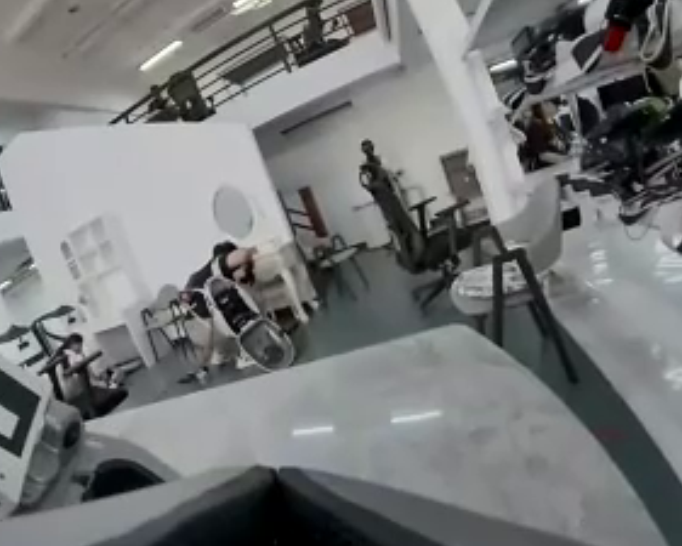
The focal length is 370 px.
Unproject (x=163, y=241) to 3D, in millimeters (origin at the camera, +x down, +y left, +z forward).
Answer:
(-387, 2066, 3964)

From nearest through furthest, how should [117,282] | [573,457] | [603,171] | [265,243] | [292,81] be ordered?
[573,457] → [603,171] → [265,243] → [117,282] → [292,81]

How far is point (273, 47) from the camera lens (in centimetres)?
484.5

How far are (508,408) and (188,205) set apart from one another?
3.997 m

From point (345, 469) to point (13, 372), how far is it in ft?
1.183

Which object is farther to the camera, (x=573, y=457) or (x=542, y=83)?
(x=542, y=83)

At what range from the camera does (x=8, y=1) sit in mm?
3778

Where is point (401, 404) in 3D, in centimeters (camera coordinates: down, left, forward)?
(18.2, -8.8, 50.2)

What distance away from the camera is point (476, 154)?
2407 millimetres

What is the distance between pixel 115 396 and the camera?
6.035ft

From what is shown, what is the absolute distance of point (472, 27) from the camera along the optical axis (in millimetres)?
1695

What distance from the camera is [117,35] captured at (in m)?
6.071

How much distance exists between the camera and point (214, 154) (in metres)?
3.635

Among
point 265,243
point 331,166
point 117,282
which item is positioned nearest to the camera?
point 265,243

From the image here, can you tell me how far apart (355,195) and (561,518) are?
5.695 meters

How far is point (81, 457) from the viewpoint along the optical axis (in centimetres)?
18.9

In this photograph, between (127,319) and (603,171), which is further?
(127,319)

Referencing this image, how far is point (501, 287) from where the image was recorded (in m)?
1.344

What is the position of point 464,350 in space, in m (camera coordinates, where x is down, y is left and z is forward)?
(0.123, -0.202, 0.586)

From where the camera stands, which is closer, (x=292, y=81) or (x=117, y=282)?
(x=117, y=282)

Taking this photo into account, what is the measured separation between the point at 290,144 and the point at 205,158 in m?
2.232

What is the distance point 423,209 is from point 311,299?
151.6cm

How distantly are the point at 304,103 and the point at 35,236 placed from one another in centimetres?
438.9
